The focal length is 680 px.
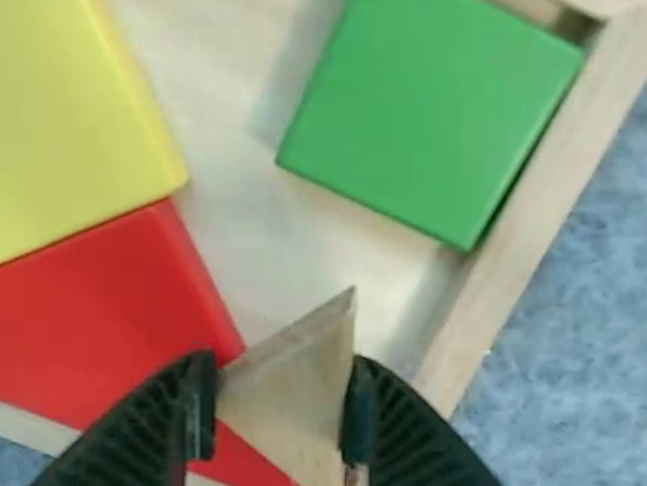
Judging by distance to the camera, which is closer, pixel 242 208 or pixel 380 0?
pixel 380 0

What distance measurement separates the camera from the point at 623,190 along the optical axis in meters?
0.117

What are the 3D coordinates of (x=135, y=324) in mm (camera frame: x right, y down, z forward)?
(-33, 15, 121)

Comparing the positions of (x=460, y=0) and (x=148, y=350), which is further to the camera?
(x=148, y=350)

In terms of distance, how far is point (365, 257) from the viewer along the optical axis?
122 mm

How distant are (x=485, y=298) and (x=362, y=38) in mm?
47

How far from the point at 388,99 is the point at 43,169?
0.188 feet

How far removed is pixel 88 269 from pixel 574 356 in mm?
89

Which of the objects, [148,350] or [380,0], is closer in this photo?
[380,0]

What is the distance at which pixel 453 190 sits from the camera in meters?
0.108

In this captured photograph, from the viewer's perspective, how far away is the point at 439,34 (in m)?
0.101

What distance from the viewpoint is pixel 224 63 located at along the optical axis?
0.367 ft

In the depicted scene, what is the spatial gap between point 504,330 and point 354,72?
0.185ft

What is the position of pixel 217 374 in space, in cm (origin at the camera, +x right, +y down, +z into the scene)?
(-1.9, 2.3, 12.0)

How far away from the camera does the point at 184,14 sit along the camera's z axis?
0.110 metres

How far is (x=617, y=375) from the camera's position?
0.423ft

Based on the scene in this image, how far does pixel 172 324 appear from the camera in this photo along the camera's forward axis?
121mm

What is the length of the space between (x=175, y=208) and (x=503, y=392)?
0.071 metres

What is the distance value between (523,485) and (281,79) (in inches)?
3.63

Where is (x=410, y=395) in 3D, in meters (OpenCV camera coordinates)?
(0.014, 0.024, 0.108)

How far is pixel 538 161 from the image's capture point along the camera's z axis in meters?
0.108
